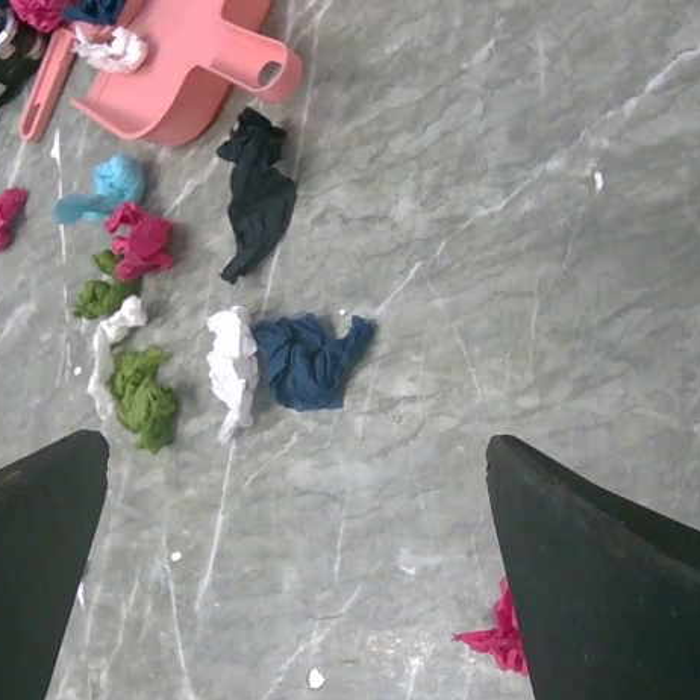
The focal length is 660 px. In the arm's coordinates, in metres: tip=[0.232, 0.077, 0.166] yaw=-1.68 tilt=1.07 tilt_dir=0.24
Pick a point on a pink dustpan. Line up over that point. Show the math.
Pink dustpan: pixel (232, 56)
Where the gripper would land: (507, 435)
Offset right in the image ≈ -0.127 m
Offset up in the image ≈ 0.196 m
Image right, in the arm's axes = (cos(yaw), sin(yaw)) = (cos(-1.68), sin(-1.68)) = (-0.109, -0.994)
Image up, in the arm's axes = (-sin(yaw), cos(yaw)) = (0.994, -0.109)
Move = offset right × image right + offset up × image up = -0.127 × (-0.109, -0.994) + 0.196 × (0.994, -0.109) = (0.209, 0.105) m
New position = tip + move = (0.232, 0.077) + (0.209, 0.105) = (0.441, 0.182) m
Distance to move = √(0.209² + 0.105²) = 0.234 m
Lined up before moving (within 0.02 m)? 0.234 ≥ 0.02, so no
